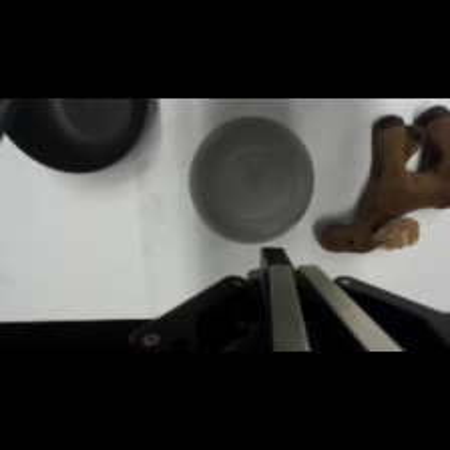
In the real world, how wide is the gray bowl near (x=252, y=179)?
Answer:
Roughly 16.0 centimetres
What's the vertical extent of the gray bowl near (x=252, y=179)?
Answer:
Roughly 6.2 centimetres
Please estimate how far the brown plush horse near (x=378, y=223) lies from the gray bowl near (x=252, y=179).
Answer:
Roughly 17.9 centimetres
